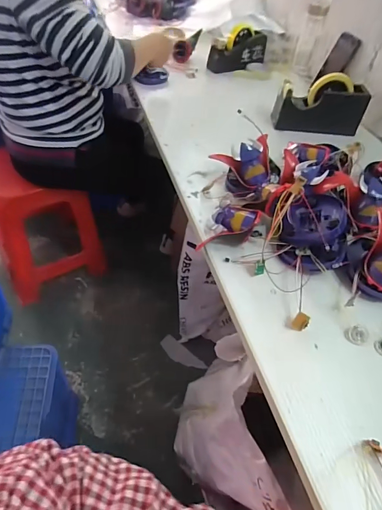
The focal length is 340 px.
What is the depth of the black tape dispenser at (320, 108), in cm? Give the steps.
Endpoints: (276, 98), (368, 106)
Physical span ≈ 22.0 cm
Span in the image = sqrt((368 - 276)^2 + (106 - 98)^2) = 92 px
Distance from the camera = focal length * physical span / span in the image = 340 * 22.0 / 92 = 81.3 cm
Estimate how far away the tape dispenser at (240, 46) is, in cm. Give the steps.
Endpoints: (210, 48), (265, 48)
Physical span ≈ 17.2 cm
Span in the image = 265 - 210 = 55 px
Distance from the camera = focal length * physical span / span in the image = 340 * 17.2 / 55 = 106.3 cm
